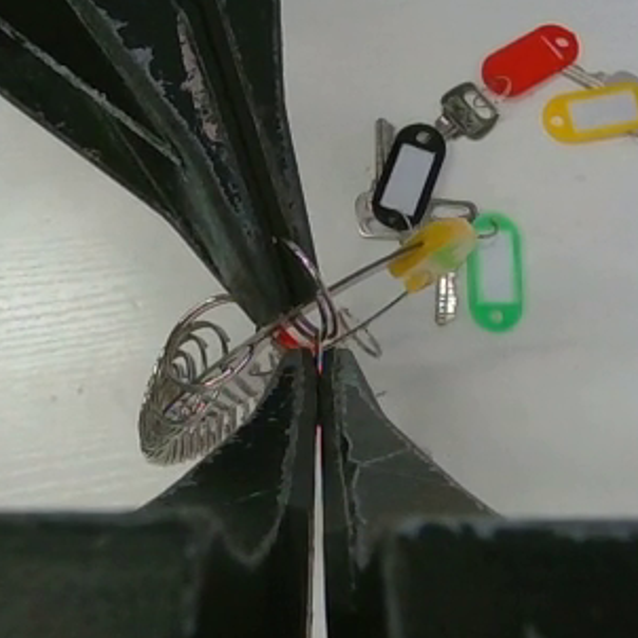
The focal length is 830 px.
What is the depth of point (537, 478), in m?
0.311
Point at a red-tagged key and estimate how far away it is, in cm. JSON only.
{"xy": [546, 51], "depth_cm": 35.7}
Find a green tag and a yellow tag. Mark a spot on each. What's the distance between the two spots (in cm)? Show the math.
Green tag: pixel (497, 256), depth: about 33.4 cm
Yellow tag: pixel (611, 110), depth: about 35.5 cm
Gap across the image: about 8.3 cm
Depth gap = 35.5 - 33.4 = 2.1 cm
Total distance = sqrt(gap across the image^2 + depth gap^2) = sqrt(8.3^2 + 2.1^2) = 8.6 cm
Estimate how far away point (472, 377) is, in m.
0.320
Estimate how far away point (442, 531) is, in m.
0.035
